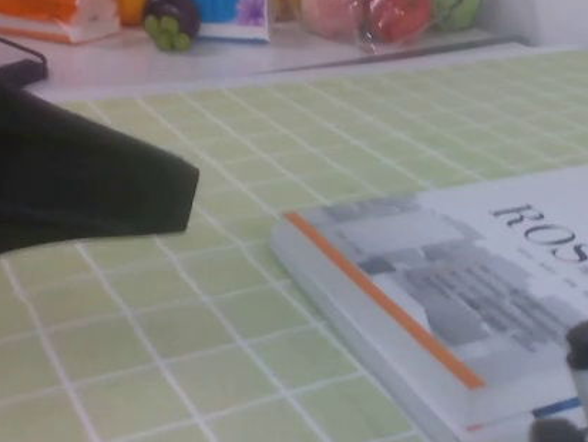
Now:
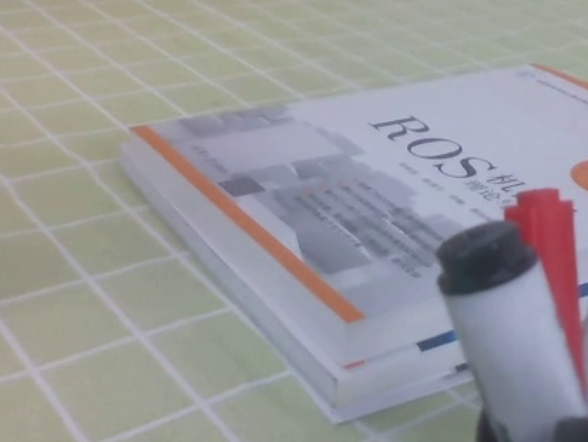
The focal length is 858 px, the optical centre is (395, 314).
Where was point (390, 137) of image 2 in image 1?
[509, 224]
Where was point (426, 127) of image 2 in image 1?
[541, 215]
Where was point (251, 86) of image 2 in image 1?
[380, 173]
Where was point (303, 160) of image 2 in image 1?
[431, 244]
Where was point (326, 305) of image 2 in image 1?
[452, 374]
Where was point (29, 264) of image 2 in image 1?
[193, 328]
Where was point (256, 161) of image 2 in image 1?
[389, 244]
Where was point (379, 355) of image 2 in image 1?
[497, 421]
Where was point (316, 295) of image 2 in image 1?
[443, 365]
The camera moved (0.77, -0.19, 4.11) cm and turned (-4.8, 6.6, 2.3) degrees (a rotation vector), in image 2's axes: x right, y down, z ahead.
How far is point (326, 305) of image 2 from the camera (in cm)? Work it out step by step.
Match in image 1: (452, 374)
Lens distortion: small
Corrected for the turn = (452, 374) rotated by (4.8, -6.6, -2.3) degrees = (354, 302)
Shift in x = 354 - 326 = 28 px
Pixels from centre = 354 - 395 = -41 px
Depth = (focal length * move right - pixels from centre * move ahead) / shift = (858 * 0.77 - (-41) * 4.11) / 28 = (660.66 - (-168.51)) / 28 = 829.17 / 28 = 29.6 cm
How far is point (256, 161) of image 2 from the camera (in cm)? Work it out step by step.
Match in image 1: (389, 244)
Lens distortion: small
Corrected for the turn = (389, 244) rotated by (4.8, -6.6, -2.3) degrees = (285, 172)
Shift in x = 285 - 256 = 29 px
Pixels from centre = 285 - 395 = -110 px
Depth = (focal length * move right - pixels from centre * move ahead) / shift = (858 * 0.77 - (-110) * 4.11) / 29 = (660.66 - (-452.1)) / 29 = 1112.76 / 29 = 38.4 cm
